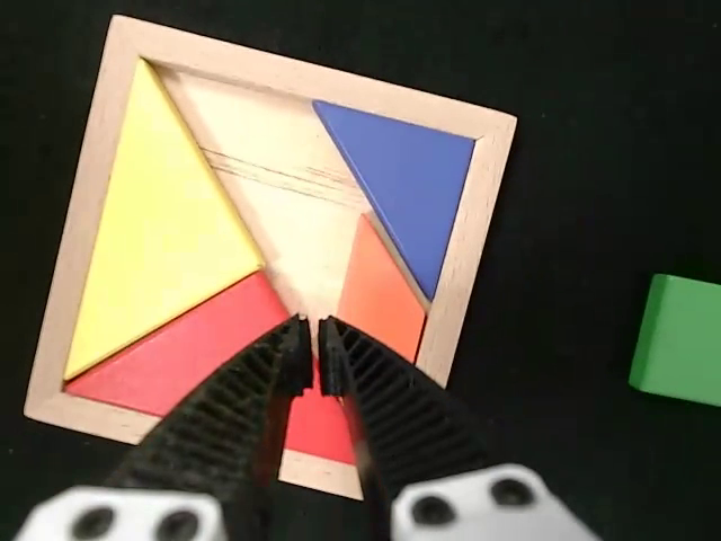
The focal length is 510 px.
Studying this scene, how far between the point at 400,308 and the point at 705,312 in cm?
8.8

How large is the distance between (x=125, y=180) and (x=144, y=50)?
3.8 cm

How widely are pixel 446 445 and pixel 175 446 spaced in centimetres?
4.6

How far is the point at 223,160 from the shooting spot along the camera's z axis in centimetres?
15.4

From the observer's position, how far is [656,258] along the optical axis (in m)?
0.155

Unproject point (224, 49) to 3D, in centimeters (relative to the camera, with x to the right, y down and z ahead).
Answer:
(-3.7, -6.1, 14.8)

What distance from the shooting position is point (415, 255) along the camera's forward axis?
0.149 metres

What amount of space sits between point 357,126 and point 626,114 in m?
0.081

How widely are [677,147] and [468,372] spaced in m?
0.092

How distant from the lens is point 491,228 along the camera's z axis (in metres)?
0.155

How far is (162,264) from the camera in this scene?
150mm

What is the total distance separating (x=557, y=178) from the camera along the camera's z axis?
0.155 m

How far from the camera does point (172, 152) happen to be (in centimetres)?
14.8

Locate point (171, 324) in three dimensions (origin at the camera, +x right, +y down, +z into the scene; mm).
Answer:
(-54, 18, 151)

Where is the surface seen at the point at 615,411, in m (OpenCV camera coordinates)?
(0.080, 0.046, 0.157)

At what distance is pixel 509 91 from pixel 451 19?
0.028m

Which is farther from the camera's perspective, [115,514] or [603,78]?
[603,78]

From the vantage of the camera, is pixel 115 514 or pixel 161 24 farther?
pixel 161 24

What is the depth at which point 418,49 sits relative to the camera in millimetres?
154

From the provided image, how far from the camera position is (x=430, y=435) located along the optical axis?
0.295 ft

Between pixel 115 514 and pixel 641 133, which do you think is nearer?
pixel 115 514
